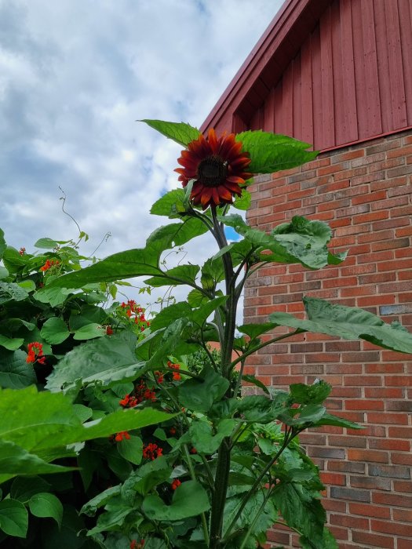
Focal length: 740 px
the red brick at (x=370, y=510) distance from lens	2.939 meters.
